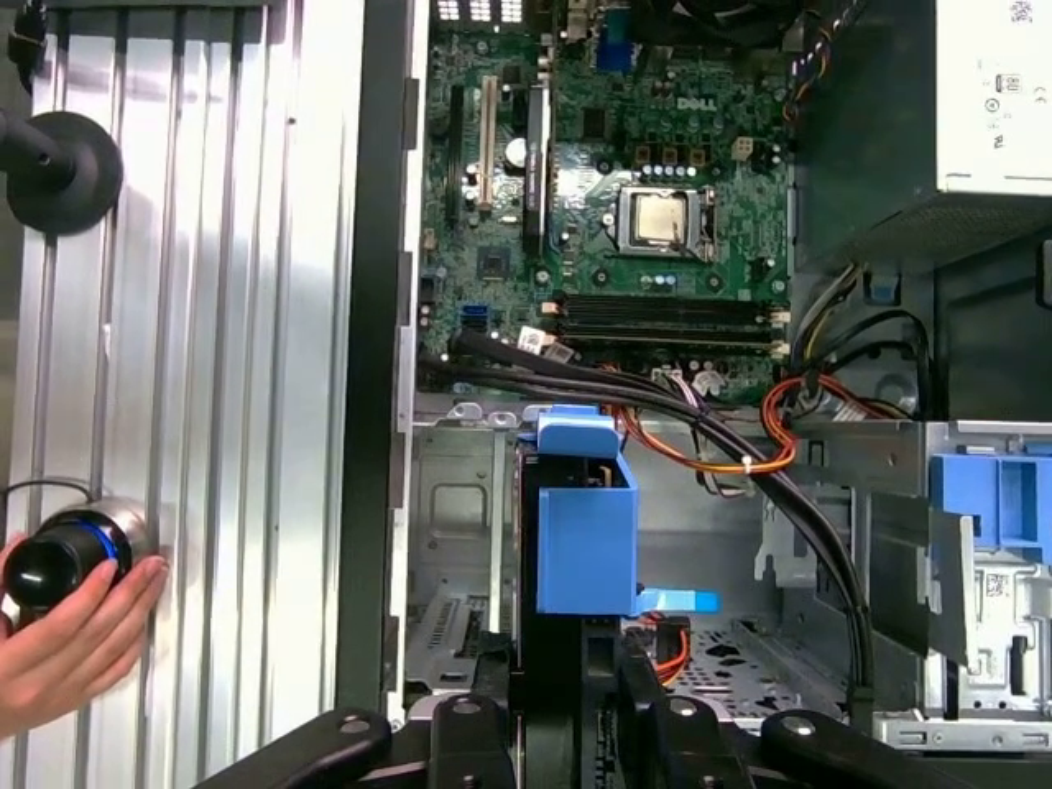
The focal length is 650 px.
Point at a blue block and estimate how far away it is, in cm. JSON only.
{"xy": [998, 489], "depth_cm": 27.1}
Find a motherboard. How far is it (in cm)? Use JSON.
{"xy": [609, 184], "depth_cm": 42.9}
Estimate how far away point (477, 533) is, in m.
0.43
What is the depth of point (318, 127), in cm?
44.9
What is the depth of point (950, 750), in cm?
27.2
